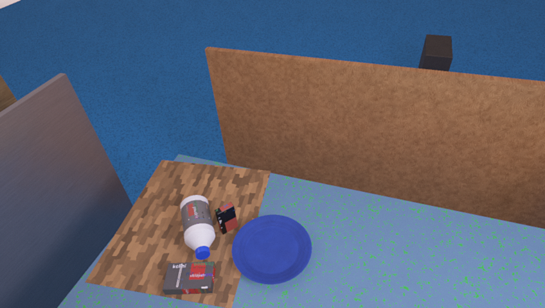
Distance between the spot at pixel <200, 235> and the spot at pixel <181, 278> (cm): 9.1
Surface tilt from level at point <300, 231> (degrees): 22
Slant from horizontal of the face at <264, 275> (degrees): 20
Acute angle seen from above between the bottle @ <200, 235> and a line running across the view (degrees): 73
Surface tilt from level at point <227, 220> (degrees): 90
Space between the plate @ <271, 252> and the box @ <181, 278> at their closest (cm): 3.8
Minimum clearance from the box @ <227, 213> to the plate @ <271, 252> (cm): 1.7
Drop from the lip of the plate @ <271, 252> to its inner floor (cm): 1.1
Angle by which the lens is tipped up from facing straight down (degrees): 48
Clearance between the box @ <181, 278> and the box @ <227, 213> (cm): 8.1
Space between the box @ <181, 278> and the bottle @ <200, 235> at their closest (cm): 0.6
